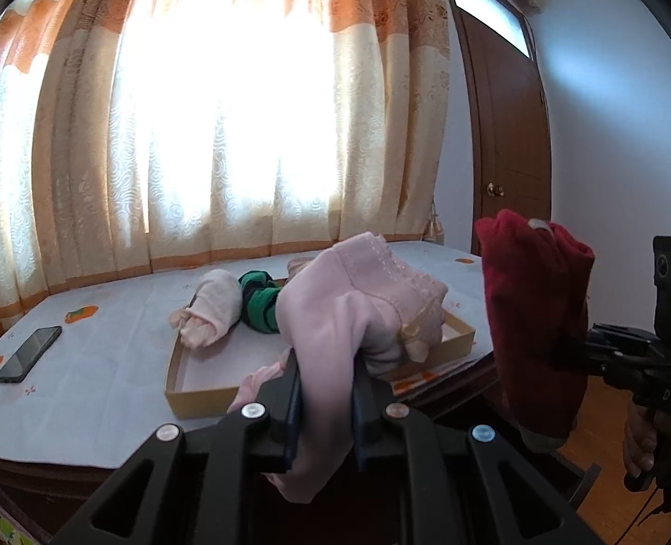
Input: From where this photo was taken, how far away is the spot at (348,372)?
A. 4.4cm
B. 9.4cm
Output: B
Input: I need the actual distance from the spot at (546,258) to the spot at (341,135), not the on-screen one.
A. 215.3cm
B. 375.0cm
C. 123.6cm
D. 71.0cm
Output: D
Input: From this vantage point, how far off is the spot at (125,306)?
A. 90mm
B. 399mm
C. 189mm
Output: B
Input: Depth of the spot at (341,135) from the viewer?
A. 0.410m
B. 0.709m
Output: B
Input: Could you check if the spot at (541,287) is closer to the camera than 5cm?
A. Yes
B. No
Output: B
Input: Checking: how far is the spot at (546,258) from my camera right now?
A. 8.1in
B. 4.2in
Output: B
